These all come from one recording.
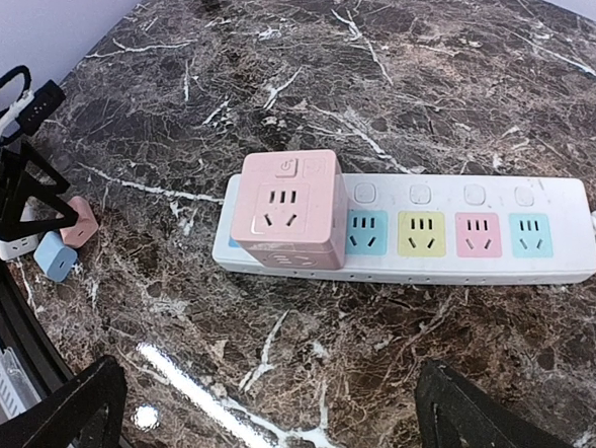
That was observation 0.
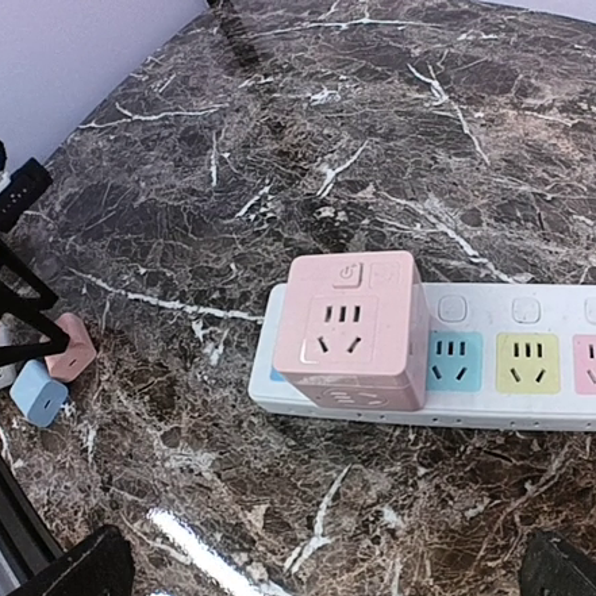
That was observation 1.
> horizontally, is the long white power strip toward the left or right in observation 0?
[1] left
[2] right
2
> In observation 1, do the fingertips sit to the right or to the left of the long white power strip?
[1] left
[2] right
1
